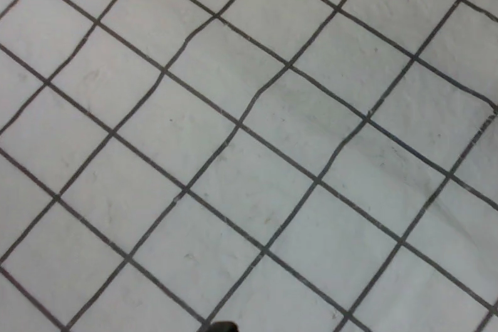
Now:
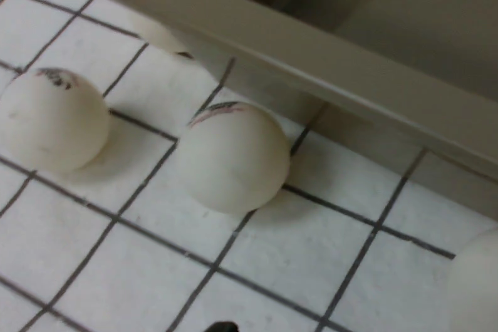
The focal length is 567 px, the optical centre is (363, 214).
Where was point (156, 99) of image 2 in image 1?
out of view
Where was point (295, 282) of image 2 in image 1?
[395, 30]
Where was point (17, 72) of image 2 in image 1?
out of view
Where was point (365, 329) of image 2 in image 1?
[442, 67]
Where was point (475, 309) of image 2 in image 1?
out of view
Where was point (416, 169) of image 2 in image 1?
out of view
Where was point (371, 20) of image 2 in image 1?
out of view
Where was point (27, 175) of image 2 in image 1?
out of view
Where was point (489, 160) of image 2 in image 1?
out of view
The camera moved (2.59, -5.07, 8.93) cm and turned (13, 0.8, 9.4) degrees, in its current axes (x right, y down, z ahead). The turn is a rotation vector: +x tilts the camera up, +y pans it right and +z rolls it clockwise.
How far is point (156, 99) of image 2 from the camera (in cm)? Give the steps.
Same point in image 1: out of view, so can't triangulate
Depth by eye ≈ 24.8 cm
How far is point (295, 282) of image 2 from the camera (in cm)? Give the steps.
Same point in image 1: (395, 30)
Lens distortion: small
Corrected for the turn = (395, 30) rotated by (-13, -0.8, -9.4) degrees = (367, 162)
Disparity in y = 162 − 282 = -120 px
Pixels from centre = 162 − 214 = -52 px
Depth = (focal length × move down − pixels from centre × move ahead) ÷ disparity = (567 × (-5.07) − (-52) × 8.93) ÷ (-120) = (-2874.69 − (-464.36)) ÷ (-120) = -2410.33 ÷ (-120) = 20.1 cm
